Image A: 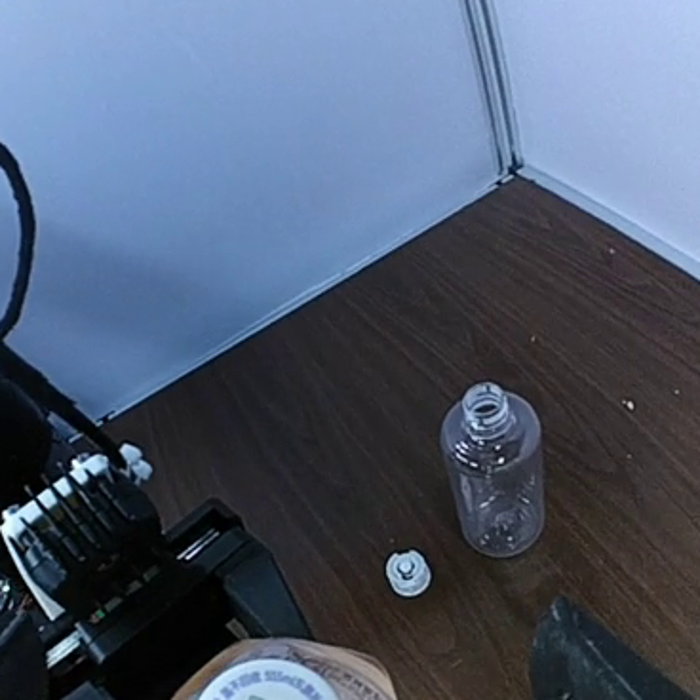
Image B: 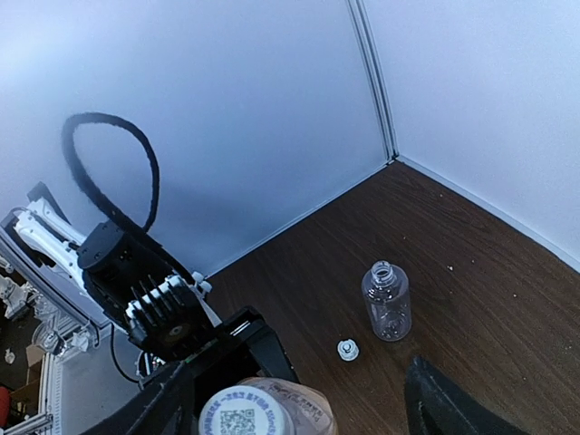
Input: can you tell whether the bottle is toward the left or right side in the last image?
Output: right
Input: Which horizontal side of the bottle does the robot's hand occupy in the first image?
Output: left
